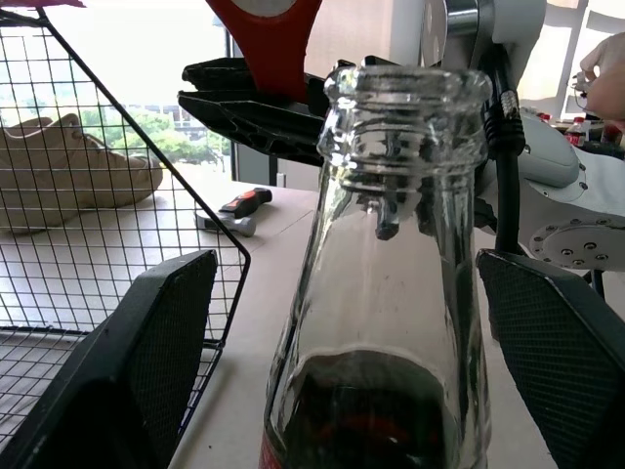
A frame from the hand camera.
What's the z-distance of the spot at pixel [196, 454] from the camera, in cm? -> 18.3
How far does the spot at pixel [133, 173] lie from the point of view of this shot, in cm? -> 52.9
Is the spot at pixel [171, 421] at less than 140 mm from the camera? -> Yes
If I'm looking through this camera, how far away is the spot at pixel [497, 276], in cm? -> 9.1
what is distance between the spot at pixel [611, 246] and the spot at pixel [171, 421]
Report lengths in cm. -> 22.8
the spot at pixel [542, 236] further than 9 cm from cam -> Yes
